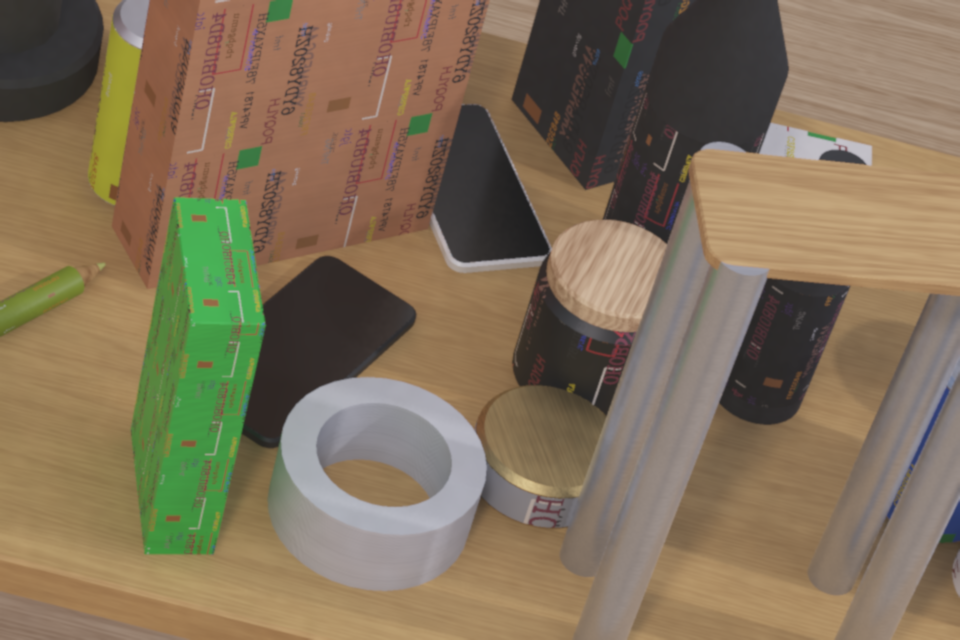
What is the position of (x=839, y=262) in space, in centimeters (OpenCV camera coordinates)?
(17.2, -2.8, 144.0)

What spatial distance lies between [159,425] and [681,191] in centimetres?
35.9

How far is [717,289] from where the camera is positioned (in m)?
1.43

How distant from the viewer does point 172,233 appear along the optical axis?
61.41 inches

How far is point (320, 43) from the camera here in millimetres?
1680

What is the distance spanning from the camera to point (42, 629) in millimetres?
2739

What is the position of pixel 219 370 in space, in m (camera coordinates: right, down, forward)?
(-0.133, 0.026, 1.527)

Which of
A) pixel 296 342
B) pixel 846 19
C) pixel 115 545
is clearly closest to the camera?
pixel 115 545

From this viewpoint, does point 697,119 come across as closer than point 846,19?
Yes

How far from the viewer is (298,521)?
1.63 meters

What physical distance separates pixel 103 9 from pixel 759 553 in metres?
0.56

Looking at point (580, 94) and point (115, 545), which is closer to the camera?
point (115, 545)

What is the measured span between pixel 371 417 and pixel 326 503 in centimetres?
8.4

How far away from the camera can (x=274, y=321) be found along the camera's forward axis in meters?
1.76

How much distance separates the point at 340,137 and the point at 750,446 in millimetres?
303

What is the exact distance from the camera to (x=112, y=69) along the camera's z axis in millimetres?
1740

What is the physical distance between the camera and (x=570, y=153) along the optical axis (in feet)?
6.26
